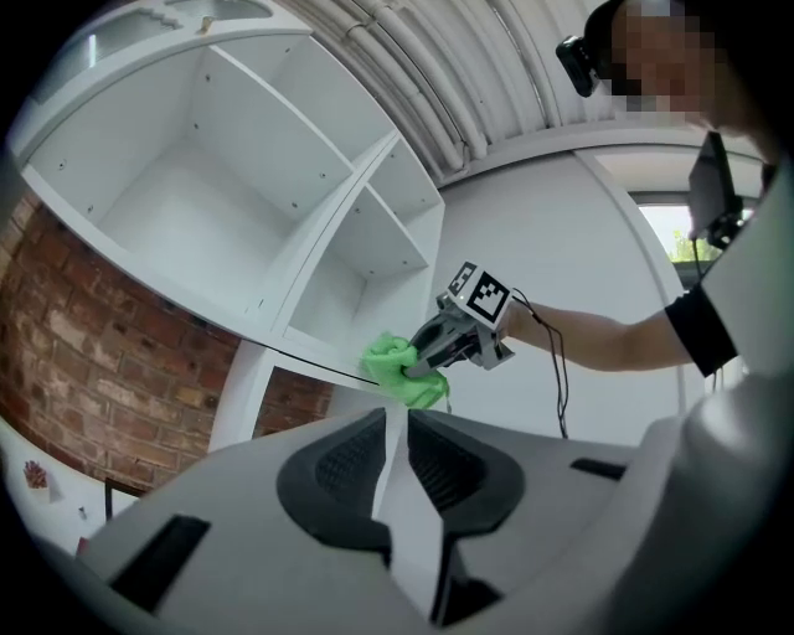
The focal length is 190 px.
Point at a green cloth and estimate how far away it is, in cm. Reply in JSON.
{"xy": [392, 354], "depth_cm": 25.1}
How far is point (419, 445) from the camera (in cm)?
9.5
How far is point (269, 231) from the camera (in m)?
0.385
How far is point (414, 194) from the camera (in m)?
0.602
